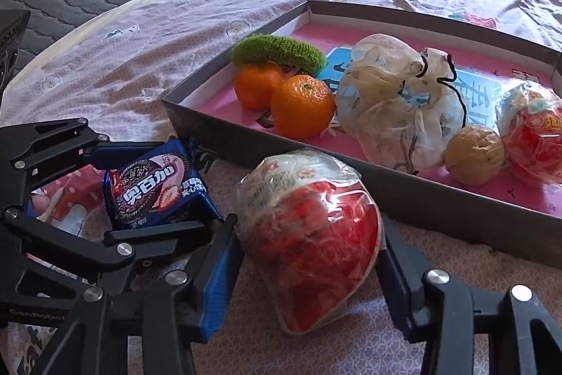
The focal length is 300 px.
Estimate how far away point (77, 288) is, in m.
0.062
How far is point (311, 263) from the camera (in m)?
0.087
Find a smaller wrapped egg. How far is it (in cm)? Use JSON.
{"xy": [537, 135], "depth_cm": 11.8}
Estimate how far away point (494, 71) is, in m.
0.236
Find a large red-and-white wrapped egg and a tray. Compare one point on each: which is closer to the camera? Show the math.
Large red-and-white wrapped egg: at (311, 231), depth: about 8.8 cm
Tray: at (456, 221), depth: about 12.4 cm
Depths: 8.8 < 12.4
Closer to the camera: large red-and-white wrapped egg
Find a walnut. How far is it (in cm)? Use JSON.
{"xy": [475, 156], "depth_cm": 13.4}
